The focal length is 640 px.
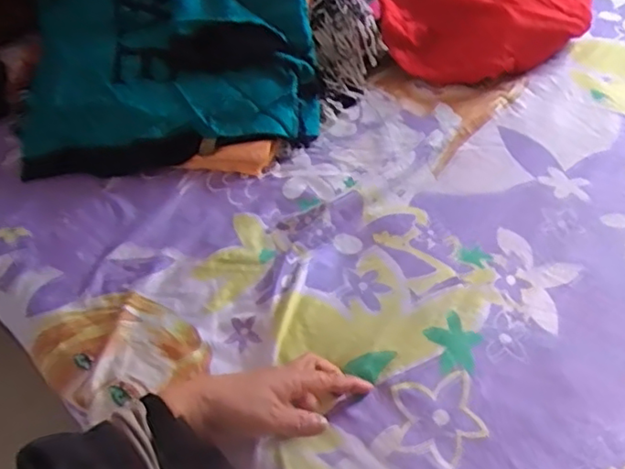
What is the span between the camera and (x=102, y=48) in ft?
2.929

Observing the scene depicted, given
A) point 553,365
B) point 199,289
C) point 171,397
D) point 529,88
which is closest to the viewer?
point 171,397

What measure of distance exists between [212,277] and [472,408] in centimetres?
31.0

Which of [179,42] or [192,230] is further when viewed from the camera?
[179,42]

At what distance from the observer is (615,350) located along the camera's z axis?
59.3cm

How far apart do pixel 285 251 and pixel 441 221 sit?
0.594 ft

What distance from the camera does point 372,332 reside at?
2.108 feet

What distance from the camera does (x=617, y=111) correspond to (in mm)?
813

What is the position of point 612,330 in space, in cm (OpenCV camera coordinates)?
(28.8, 9.2, 60.8)

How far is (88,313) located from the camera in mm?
701

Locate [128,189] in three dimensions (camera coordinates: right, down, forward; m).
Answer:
(-0.237, -0.059, 0.841)

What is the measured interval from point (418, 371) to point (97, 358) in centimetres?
31.9

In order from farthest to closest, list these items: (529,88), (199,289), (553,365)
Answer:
(529,88) > (199,289) > (553,365)

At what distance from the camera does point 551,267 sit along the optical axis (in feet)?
2.183

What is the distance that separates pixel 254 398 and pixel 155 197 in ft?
1.192

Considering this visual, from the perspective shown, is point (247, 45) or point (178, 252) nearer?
point (178, 252)

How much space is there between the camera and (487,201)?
0.744 metres

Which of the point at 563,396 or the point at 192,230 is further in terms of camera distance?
the point at 192,230

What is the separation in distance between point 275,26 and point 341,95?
140mm

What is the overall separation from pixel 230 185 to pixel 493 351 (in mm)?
388

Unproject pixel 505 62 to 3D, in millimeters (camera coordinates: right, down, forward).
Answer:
(265, -235, 862)

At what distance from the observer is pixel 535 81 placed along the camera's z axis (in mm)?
866

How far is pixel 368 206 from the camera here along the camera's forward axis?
762 millimetres
